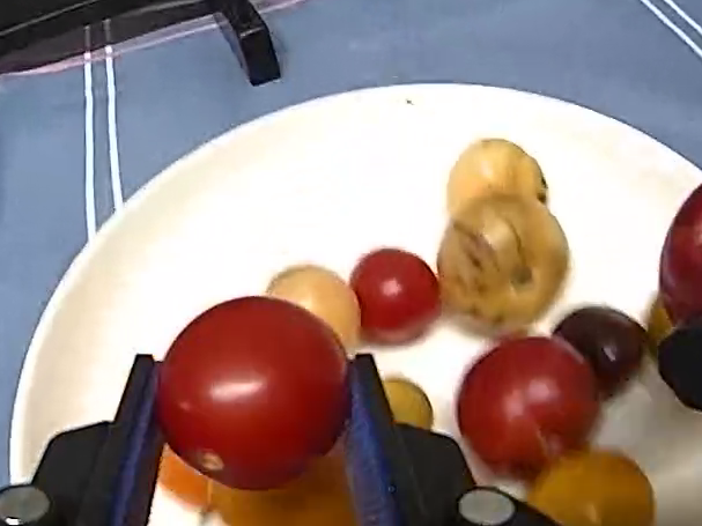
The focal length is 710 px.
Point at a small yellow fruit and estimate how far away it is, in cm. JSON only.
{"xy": [490, 164], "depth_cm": 23.6}
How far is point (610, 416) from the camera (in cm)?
19.7
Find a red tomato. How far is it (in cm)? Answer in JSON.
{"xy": [252, 378], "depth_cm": 10.2}
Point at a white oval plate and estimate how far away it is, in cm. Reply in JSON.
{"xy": [330, 180], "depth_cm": 27.9}
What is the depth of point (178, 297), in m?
0.256
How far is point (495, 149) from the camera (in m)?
0.240
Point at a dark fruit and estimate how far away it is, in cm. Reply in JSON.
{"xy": [606, 336], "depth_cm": 19.2}
